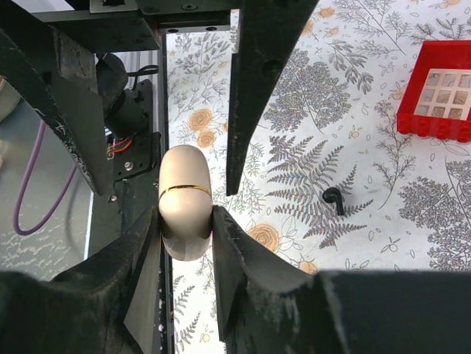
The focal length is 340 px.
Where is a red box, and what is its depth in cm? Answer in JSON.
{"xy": [443, 101], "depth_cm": 34.3}
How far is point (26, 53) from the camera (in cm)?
12.1
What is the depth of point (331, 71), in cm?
43.1
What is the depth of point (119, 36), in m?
0.159
